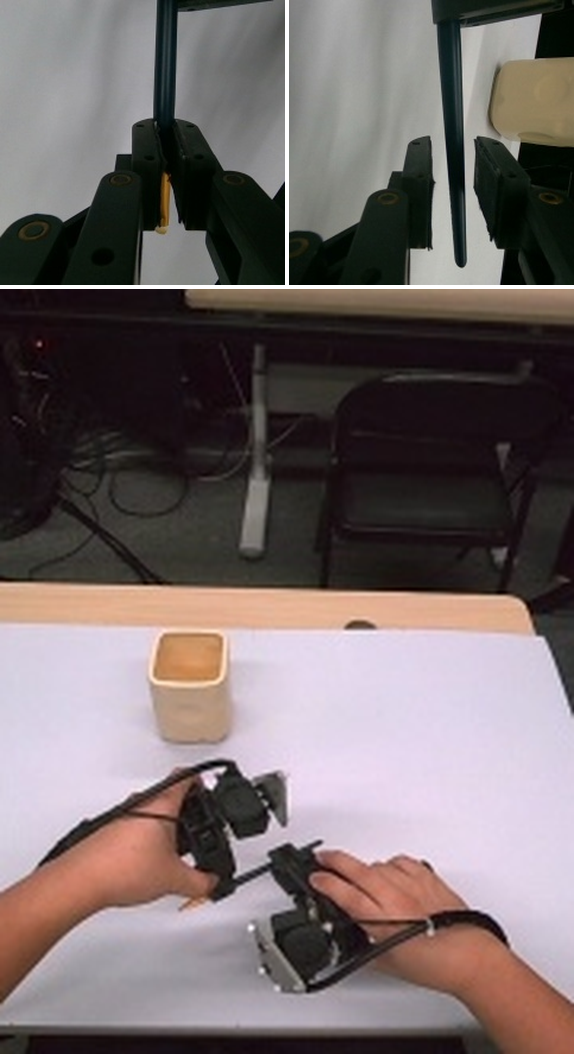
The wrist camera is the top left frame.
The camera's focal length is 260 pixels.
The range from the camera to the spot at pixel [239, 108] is 16.0 cm.
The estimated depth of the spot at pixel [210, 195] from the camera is 7.5 cm.
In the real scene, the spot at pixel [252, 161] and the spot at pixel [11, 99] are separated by 15.4 cm, point to point.
